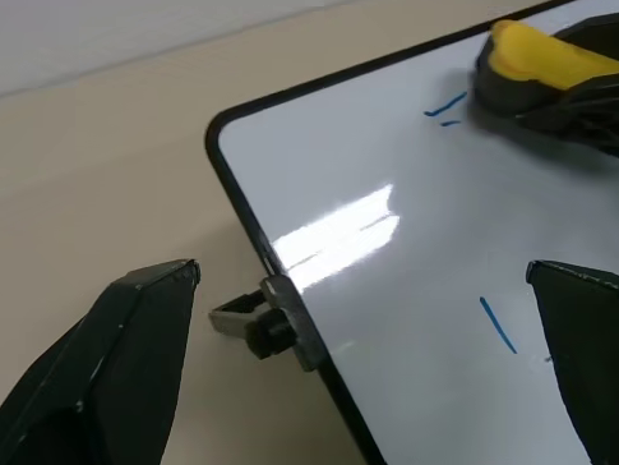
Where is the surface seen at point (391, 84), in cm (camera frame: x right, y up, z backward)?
(3.4, 6.1, -20.8)

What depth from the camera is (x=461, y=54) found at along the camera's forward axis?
8.75 inches

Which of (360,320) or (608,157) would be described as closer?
(360,320)

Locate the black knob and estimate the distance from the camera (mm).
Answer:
[263, 331], 166 mm

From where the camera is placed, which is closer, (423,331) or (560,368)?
(560,368)

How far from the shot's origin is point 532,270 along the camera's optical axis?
105mm

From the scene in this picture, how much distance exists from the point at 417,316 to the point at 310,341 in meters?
0.041

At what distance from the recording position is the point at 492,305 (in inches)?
7.45

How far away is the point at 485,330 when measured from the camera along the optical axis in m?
0.186

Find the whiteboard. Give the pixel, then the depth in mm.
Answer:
[428, 257], 189 mm

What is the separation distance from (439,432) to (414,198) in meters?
0.085

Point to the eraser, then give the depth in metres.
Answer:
(543, 56), 0.176 metres

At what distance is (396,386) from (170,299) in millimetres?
109

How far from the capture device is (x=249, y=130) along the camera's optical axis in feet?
0.607

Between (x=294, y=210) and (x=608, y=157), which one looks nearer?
(x=294, y=210)

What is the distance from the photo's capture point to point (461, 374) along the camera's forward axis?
0.179 metres

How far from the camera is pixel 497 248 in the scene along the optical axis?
7.78 inches

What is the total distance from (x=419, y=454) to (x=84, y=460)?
132 mm

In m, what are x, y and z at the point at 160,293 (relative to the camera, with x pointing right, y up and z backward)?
(-0.024, -0.010, -0.082)

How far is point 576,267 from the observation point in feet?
0.306
